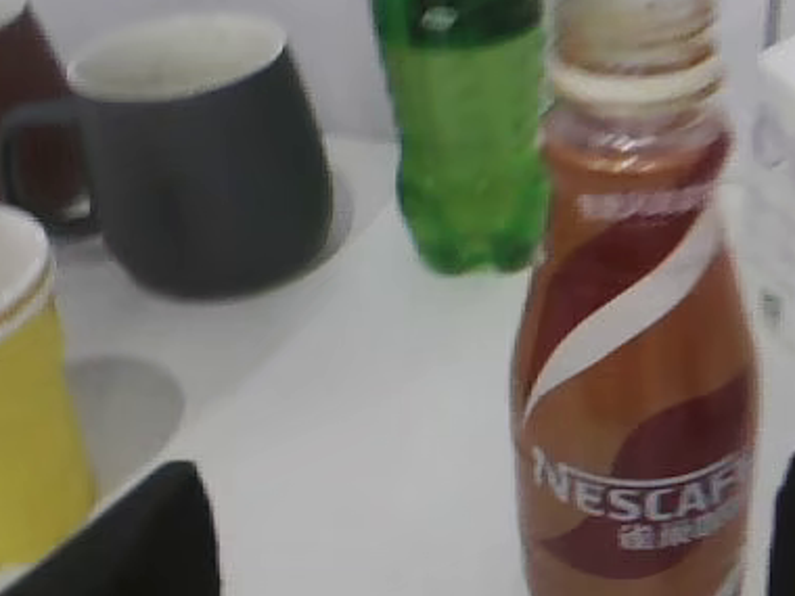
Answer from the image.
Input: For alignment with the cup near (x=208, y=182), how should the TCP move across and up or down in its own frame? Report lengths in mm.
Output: 112 left; 47 down
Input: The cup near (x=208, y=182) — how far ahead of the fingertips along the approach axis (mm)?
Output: 305
